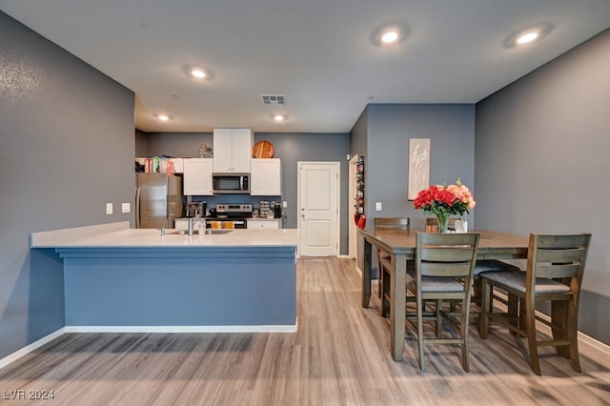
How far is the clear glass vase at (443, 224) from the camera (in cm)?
229.3
